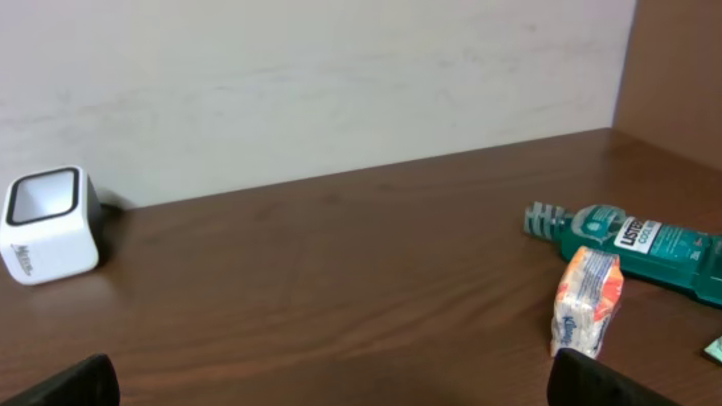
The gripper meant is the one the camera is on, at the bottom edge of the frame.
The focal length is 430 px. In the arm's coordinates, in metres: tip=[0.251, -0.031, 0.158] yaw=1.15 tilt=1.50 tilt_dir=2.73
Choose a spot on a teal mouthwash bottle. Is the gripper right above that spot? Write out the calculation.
Teal mouthwash bottle: pixel (697, 262)
Spot straight below the gripper: below the picture
Error right in the picture ≈ 0.267 m
Error up in the picture ≈ 0.211 m
Picture right, in the arm's axes = (cos(yaw), sin(yaw)) = (cos(1.15), sin(1.15)) = (0.408, 0.913)
Picture up, in the arm's axes = (-sin(yaw), cos(yaw)) = (-0.913, 0.408)
Move = error right × picture right + error up × picture up = 0.267 × (0.408, 0.913) + 0.211 × (-0.913, 0.408) = (-0.084, 0.330) m
Goal = tip + move = (0.251, -0.031) + (-0.084, 0.330) = (0.167, 0.299) m
Distance to move = √((-0.084)² + 0.330²) = 0.341 m
Lined up (within 0.02 m)? 0.341 ≥ 0.02, so no
